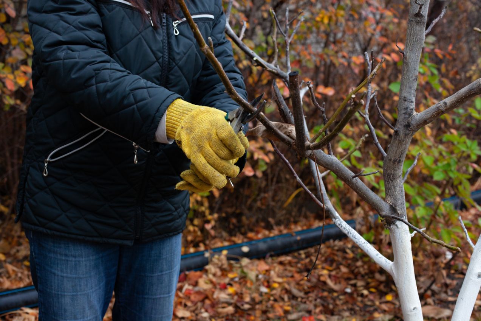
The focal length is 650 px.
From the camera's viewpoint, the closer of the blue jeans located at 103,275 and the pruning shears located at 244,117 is the pruning shears.
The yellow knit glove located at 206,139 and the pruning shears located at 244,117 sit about 0.08 m from each other.
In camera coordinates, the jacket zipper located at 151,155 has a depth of 1.42 m.
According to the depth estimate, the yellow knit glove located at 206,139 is 1.21 m from the camera.
